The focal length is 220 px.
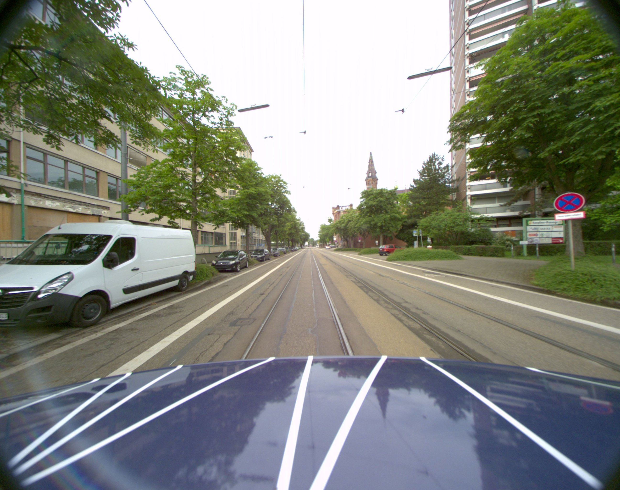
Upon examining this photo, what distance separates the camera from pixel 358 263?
19498 mm

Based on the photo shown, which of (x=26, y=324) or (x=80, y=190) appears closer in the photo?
(x=26, y=324)

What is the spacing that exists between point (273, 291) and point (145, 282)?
3967 millimetres

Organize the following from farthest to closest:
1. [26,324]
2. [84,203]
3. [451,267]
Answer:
[84,203] → [451,267] → [26,324]

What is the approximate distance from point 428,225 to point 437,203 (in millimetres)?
7929

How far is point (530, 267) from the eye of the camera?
12.2m

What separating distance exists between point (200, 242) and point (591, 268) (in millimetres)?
41640

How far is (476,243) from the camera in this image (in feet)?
77.1

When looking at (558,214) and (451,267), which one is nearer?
(558,214)

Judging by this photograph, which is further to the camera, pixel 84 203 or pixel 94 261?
pixel 84 203

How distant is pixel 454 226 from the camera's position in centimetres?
2283

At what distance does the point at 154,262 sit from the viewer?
6869 millimetres

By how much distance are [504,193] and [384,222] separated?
13.6 meters

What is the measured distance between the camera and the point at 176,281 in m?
7.93

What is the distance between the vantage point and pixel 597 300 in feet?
18.8

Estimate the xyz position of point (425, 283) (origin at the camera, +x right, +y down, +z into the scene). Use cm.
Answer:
(468, 149, 895)

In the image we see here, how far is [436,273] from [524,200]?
22215 millimetres

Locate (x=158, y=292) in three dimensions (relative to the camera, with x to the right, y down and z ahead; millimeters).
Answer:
(-4952, 1465, 7056)

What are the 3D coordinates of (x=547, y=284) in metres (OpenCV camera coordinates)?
(7.76, 1.21, 7.14)

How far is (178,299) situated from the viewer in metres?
7.90

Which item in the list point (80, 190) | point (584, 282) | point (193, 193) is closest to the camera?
point (584, 282)

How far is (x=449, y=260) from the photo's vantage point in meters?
17.8

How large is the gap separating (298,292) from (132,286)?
489cm
